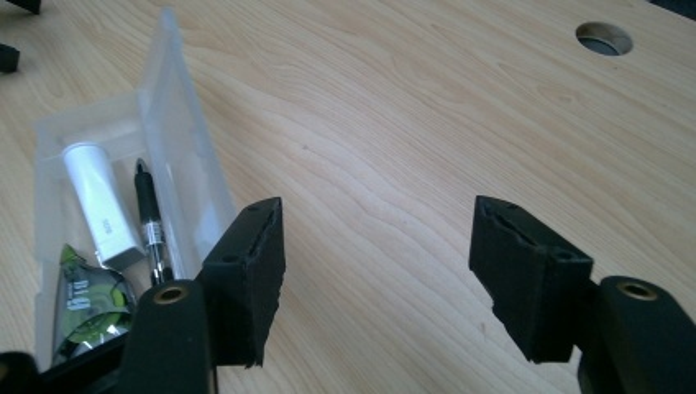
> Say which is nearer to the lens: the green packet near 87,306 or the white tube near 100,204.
the green packet
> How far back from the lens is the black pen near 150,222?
approximately 22.0 cm
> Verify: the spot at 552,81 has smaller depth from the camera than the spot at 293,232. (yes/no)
no
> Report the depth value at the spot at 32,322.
approximately 19.9 cm
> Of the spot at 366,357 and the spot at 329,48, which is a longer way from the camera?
the spot at 329,48
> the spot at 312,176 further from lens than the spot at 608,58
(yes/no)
no
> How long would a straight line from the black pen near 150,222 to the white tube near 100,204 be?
approximately 2.9 cm
